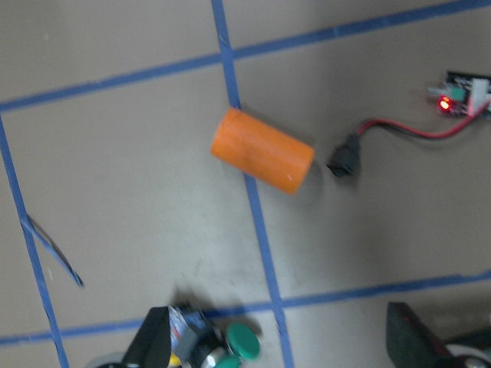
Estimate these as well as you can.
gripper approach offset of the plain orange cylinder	14.7cm
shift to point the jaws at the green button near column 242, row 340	Left: 1.7cm; down: 10.9cm
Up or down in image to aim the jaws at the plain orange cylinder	Up
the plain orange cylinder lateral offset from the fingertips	Left: 0.6cm
